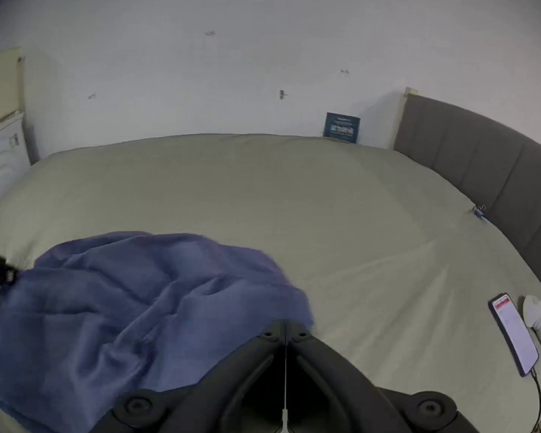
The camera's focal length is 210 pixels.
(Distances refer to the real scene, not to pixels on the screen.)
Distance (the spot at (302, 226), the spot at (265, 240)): 7.0 centimetres
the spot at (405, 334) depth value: 18.7 centimetres
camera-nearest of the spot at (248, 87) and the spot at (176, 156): the spot at (176, 156)
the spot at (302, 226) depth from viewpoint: 34.3 centimetres
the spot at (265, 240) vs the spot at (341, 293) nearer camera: the spot at (341, 293)
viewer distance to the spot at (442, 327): 18.7 centimetres
